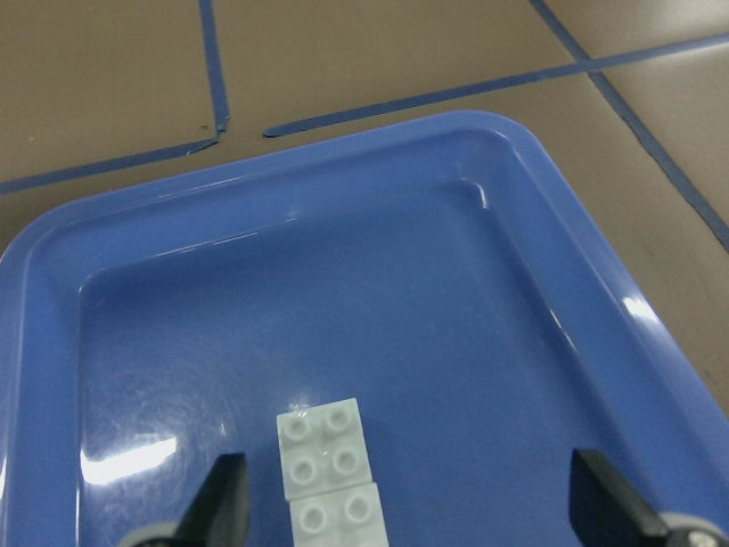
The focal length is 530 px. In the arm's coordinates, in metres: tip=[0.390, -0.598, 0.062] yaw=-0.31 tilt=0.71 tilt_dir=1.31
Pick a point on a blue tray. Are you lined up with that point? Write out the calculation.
Blue tray: pixel (416, 268)
Where the gripper would land if it went straight down: (406, 506)
Gap right in the image ≈ 0.011 m
Gap up in the image ≈ 0.110 m
Image right, in the arm's axes = (cos(yaw), sin(yaw)) = (cos(-0.31), sin(-0.31)) = (0.952, -0.305)
Image up, in the arm's axes = (-sin(yaw), cos(yaw)) = (0.305, 0.952)
Move = gap right × image right + gap up × image up = 0.011 × (0.952, -0.305) + 0.110 × (0.305, 0.952) = (0.044, 0.101) m
New position = tip + move = (0.390, -0.598) + (0.044, 0.101) = (0.434, -0.497) m
Distance to move = √(0.044² + 0.101²) = 0.110 m
Lined up (within 0.02 m)? 0.110 ≥ 0.02, so no
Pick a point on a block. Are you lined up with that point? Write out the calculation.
Block: pixel (322, 449)
Where the gripper would land if it went straight down: (406, 506)
Gap right in the image ≈ -0.030 m
Gap up in the image ≈ 0.017 m
Image right, in the arm's axes = (cos(yaw), sin(yaw)) = (cos(-0.31), sin(-0.31)) = (0.952, -0.305)
Image up, in the arm's axes = (-sin(yaw), cos(yaw)) = (0.305, 0.952)
Move = gap right × image right + gap up × image up = -0.030 × (0.952, -0.305) + 0.017 × (0.305, 0.952) = (-0.023, 0.025) m
New position = tip + move = (0.390, -0.598) + (-0.023, 0.025) = (0.367, -0.573) m
Distance to move = √((-0.023)² + 0.025²) = 0.034 m
Lined up (within 0.02 m)? 0.034 ≥ 0.02, so no
